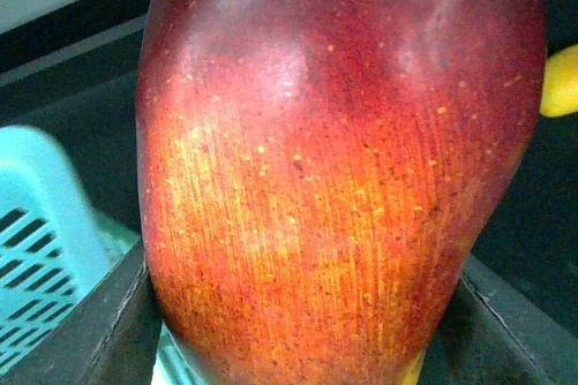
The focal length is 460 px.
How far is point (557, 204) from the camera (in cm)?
43.3
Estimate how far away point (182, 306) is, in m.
0.078
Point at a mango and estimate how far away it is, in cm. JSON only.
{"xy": [339, 115], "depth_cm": 6.2}
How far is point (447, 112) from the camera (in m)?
0.062
